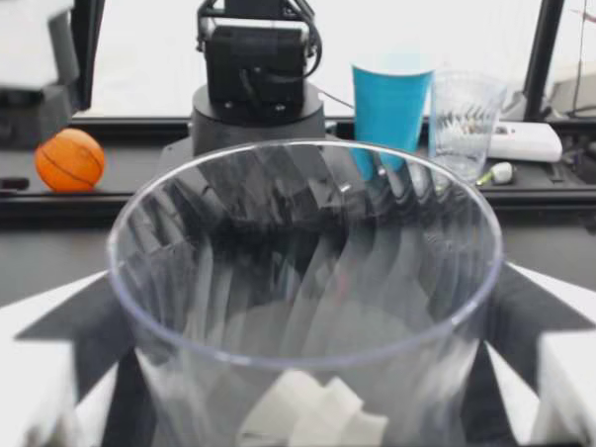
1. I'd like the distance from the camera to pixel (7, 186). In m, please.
0.61m
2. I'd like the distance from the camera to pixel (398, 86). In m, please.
0.61m
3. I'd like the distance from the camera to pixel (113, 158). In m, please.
0.68m
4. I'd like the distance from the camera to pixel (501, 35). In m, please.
0.76m
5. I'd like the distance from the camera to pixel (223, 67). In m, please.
0.52m
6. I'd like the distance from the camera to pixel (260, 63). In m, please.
0.51m
